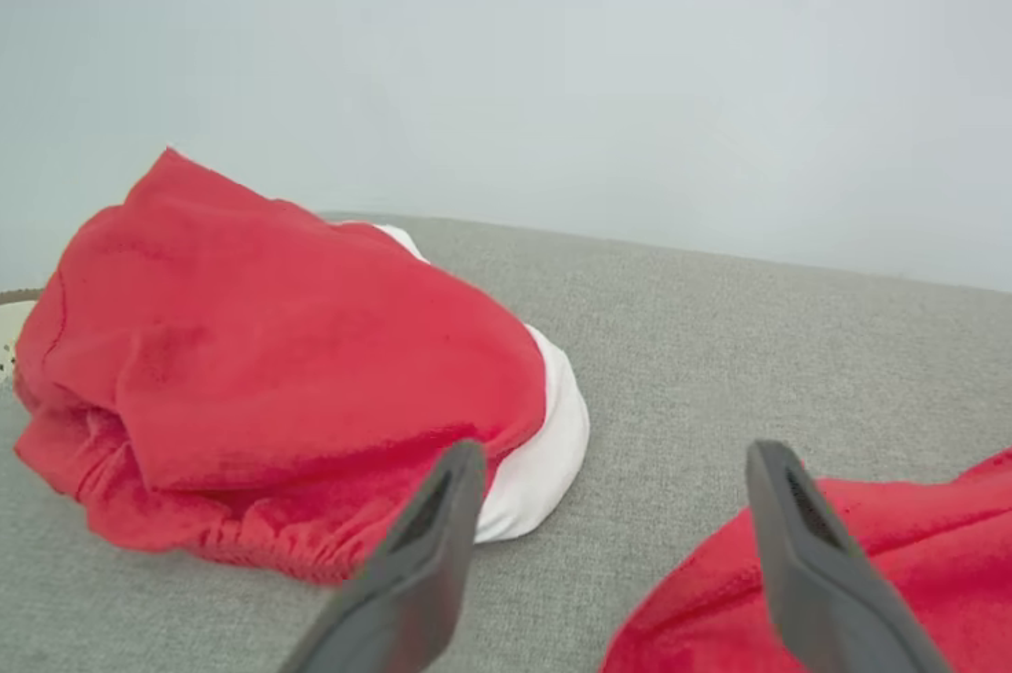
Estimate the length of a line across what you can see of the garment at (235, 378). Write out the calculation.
True span ≈ 18.7 cm
Endpoints: (34, 309), (562, 492)
Apparent span = √((562 − 34)² + (492 − 309)²) = 559 px
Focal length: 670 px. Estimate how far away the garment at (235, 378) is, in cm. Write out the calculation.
Depth = focal length × true span ÷ apparent span = 670 × 18.7 ÷ 559 = 22.4 cm
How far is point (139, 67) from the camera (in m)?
0.525
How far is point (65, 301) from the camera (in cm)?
22.2
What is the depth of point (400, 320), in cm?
23.7
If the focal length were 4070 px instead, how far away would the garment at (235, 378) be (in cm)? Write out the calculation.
Depth = focal length × true span ÷ apparent span = 4070 × 18.7 ÷ 559 = 136.2 cm
